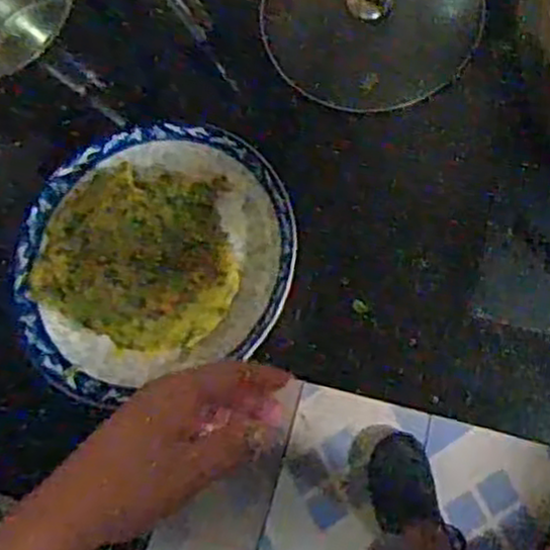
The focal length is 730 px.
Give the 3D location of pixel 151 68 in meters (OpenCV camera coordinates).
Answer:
(-0.120, -0.207, 0.735)

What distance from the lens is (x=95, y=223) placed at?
73.7 centimetres

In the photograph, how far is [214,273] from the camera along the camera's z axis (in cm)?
71.5

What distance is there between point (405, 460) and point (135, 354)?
829 millimetres

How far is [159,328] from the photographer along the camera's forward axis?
0.72 metres

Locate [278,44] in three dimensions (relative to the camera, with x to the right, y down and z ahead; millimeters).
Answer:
(3, -239, 743)

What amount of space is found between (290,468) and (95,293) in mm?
836

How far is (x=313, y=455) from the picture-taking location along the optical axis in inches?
56.91

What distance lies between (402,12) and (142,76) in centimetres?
26.9

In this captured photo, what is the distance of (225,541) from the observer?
1.30 metres

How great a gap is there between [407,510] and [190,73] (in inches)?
38.52

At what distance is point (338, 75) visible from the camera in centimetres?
71.2

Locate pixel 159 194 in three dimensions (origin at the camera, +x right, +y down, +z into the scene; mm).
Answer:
(-106, -81, 733)

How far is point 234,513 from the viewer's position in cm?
129.9

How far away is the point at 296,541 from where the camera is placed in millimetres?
1442

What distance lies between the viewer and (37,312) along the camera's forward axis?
2.458ft
